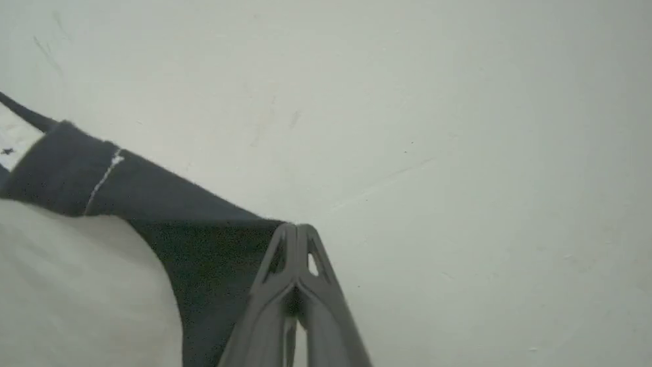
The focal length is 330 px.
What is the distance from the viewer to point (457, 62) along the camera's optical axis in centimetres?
16.7

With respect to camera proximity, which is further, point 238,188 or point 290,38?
point 238,188

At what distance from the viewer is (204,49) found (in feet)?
0.593

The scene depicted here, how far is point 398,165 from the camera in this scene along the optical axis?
0.177 meters

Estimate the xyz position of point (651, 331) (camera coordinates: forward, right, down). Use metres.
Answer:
(0.174, 0.170, 0.077)

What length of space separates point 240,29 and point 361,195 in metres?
0.113

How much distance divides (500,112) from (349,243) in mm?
102

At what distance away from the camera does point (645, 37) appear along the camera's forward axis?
19.8cm

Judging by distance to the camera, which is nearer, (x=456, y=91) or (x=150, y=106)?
(x=456, y=91)

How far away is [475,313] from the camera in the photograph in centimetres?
18.8

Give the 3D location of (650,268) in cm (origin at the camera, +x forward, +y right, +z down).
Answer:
(16.7, 16.1, 4.2)

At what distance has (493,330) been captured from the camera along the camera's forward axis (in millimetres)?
189

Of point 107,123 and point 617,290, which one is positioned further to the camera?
point 107,123

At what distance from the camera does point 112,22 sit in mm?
186

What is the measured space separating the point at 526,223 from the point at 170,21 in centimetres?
22.3

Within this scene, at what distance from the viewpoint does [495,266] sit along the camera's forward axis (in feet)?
0.592

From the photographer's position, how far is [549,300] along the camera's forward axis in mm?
180

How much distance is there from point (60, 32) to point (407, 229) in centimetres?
24.9

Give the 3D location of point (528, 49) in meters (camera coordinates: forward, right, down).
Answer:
(0.175, 0.103, -0.069)

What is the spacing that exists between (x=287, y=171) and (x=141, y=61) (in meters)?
0.112

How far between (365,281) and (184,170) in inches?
5.15
